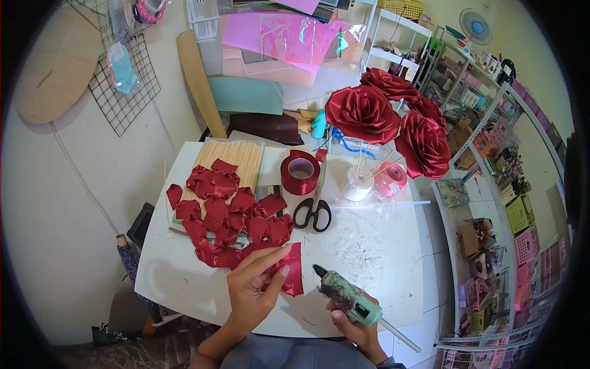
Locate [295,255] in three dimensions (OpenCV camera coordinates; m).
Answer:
(0.006, 0.091, 0.216)

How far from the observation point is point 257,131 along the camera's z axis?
1349mm

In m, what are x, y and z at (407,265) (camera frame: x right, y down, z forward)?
(0.239, 0.176, 0.306)

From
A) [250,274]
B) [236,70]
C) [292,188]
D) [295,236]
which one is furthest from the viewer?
[236,70]

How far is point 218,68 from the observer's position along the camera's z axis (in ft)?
3.104

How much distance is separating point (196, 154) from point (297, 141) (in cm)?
101.3

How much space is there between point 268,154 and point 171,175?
24.5 centimetres

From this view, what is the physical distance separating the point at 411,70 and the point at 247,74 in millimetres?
988

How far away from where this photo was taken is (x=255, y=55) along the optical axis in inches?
33.76

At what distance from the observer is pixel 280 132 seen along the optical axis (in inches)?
54.77

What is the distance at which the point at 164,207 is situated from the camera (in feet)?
1.135

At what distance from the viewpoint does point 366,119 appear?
19.7 cm

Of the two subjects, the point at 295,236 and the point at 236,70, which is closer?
the point at 295,236

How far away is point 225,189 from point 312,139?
45.23 inches

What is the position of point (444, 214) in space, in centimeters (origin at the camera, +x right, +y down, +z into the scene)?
(102.7, 23.0, 93.9)

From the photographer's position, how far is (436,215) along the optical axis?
1023 mm

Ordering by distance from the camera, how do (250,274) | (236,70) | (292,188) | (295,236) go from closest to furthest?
(250,274) < (295,236) < (292,188) < (236,70)

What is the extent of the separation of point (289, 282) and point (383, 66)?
53.61 inches

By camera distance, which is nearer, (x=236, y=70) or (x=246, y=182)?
(x=246, y=182)

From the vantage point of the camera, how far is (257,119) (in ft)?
4.537

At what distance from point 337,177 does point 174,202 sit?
35.8cm

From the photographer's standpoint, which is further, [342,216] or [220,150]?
[220,150]

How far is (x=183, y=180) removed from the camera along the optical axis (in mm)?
381
